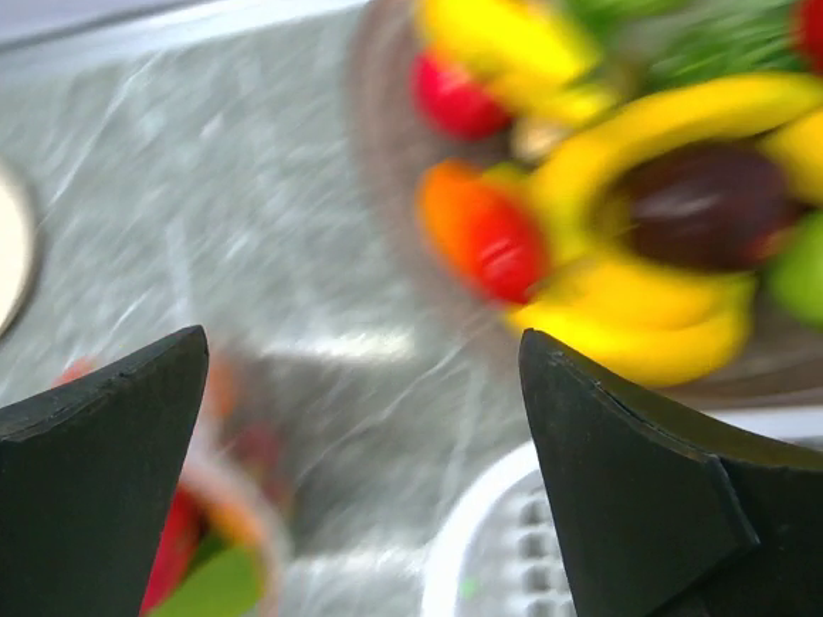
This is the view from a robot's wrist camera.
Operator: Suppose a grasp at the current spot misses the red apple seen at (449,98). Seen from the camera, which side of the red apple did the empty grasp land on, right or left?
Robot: left
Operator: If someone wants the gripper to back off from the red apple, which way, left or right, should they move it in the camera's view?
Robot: left
